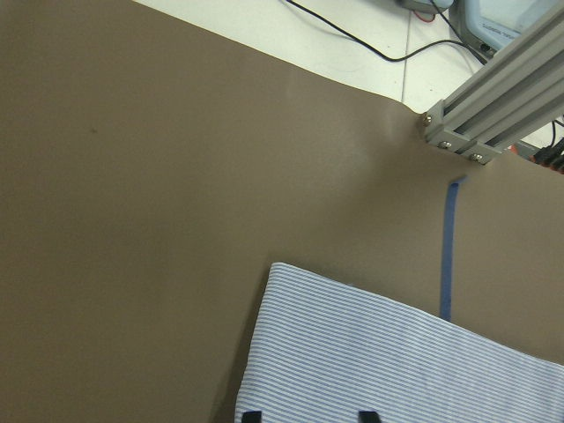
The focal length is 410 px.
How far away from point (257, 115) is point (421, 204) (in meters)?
0.150

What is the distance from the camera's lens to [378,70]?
1.729 feet

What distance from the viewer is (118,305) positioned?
0.777 feet

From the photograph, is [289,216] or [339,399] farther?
[289,216]

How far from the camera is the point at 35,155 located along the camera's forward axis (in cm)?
25.0

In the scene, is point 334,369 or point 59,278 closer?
point 59,278

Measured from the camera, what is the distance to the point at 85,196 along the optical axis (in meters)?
0.252

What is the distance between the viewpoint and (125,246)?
24.9 cm

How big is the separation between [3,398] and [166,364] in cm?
8.0

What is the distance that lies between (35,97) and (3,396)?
17.8 centimetres

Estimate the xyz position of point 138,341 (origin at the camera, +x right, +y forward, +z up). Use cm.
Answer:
(-8.2, 23.4, -7.3)

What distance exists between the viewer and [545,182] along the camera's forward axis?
0.392m

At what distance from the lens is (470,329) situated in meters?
0.308

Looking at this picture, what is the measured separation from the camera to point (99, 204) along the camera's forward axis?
0.253 m

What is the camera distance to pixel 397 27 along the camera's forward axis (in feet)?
1.865

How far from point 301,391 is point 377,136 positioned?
209 millimetres

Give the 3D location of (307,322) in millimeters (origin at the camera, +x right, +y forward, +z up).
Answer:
(16, 267, -71)

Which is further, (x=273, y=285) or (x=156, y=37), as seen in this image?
(x=156, y=37)

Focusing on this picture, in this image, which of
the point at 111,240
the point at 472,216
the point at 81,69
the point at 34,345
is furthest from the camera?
the point at 472,216

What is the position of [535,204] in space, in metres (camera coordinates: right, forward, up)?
(0.233, 0.377, 0.008)

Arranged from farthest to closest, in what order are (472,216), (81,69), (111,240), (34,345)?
(472,216) > (81,69) > (111,240) > (34,345)

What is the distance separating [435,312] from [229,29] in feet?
1.236

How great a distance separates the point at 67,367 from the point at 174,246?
87 millimetres
